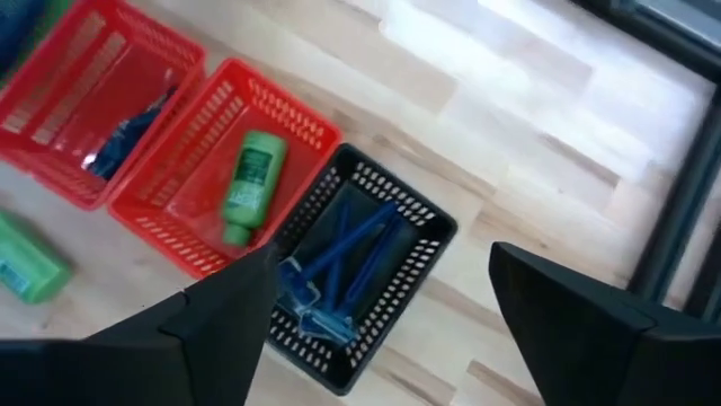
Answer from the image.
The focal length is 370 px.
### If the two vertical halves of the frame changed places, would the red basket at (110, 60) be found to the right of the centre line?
yes

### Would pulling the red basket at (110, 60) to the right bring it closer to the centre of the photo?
yes

